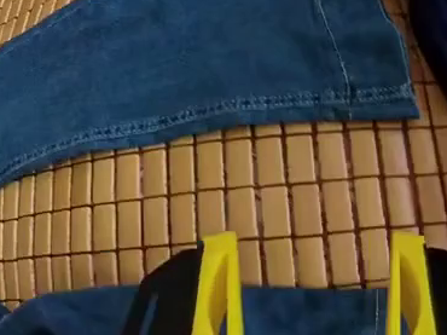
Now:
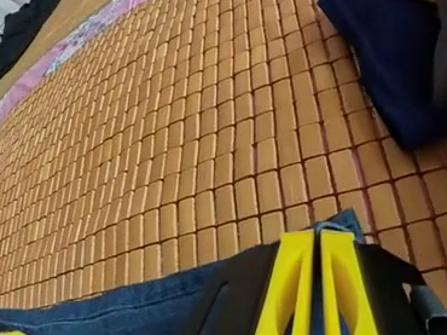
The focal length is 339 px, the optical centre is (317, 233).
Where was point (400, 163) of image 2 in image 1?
[442, 112]
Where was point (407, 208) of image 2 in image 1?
[445, 158]
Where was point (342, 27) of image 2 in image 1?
out of view
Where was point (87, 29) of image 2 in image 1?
out of view
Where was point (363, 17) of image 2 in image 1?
out of view
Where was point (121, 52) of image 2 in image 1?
out of view
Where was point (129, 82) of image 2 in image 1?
out of view
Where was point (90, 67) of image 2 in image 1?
out of view
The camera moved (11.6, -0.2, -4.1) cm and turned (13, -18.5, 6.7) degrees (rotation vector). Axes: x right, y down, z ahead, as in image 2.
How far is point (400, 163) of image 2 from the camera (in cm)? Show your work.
Same point in image 1: (442, 112)
Lens distortion: too large to triangulate
Depth: about 29.3 cm
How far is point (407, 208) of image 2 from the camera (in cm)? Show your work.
Same point in image 1: (445, 158)
Lens distortion: too large to triangulate
Depth: about 27.9 cm
